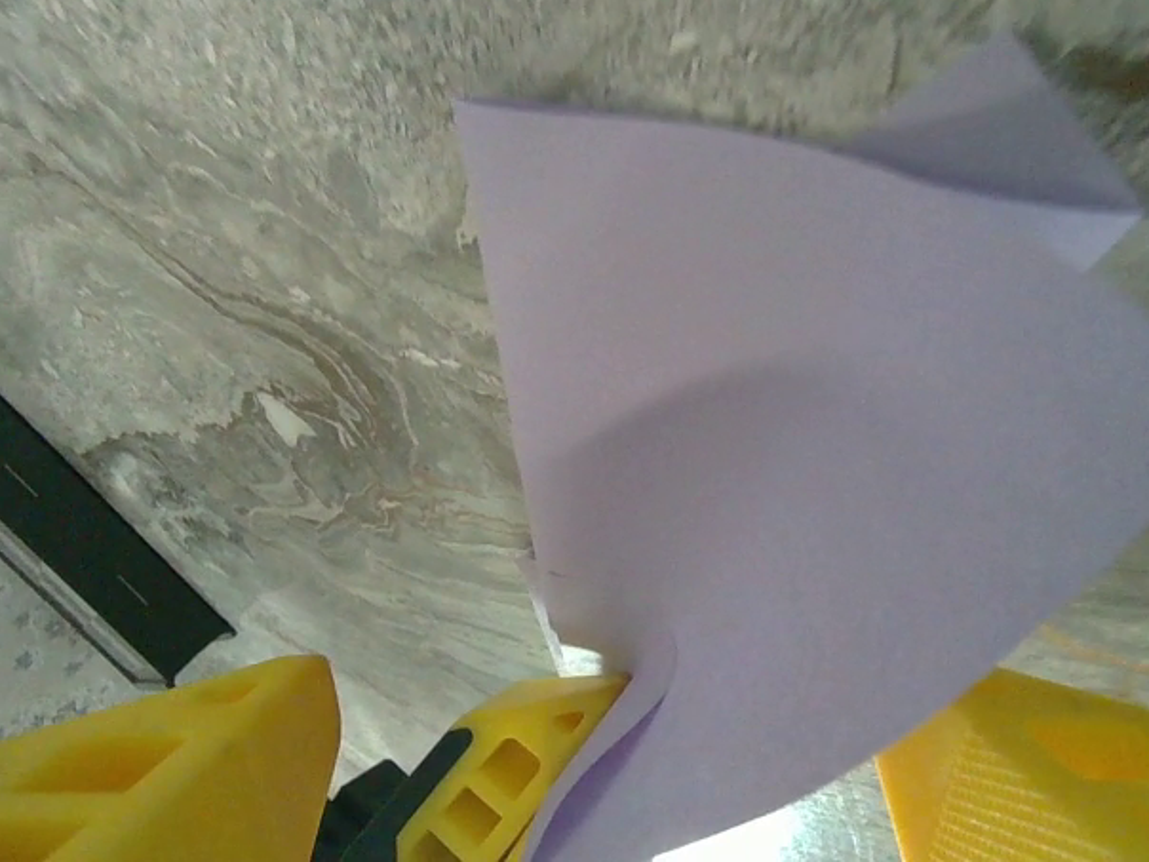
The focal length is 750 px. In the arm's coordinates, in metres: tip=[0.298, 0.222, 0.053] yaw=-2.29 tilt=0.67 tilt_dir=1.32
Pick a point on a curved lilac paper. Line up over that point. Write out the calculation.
Curved lilac paper: at (841, 444)
Going straight down, the gripper lands at: (727, 516)
Gap right in the picture ≈ 0.013 m
Gap up in the picture ≈ 0.022 m
Picture right, in the arm's axes = (cos(yaw), sin(yaw)) = (cos(-2.29), sin(-2.29)) = (-0.659, -0.752)
Picture up, in the arm's axes = (-sin(yaw), cos(yaw)) = (0.752, -0.659)
Move = gap right · picture right + gap up · picture up = 0.013 · (-0.659, -0.752) + 0.022 · (0.752, -0.659) = (0.008, -0.024) m
Goal = tip + move = (0.298, 0.222) + (0.008, -0.024) = (0.306, 0.198) m
Length of the move = √(0.008² + (-0.024)²) = 0.025 m
Lined up before moving (within 0.02 m)? 0.025 ≥ 0.02, so no
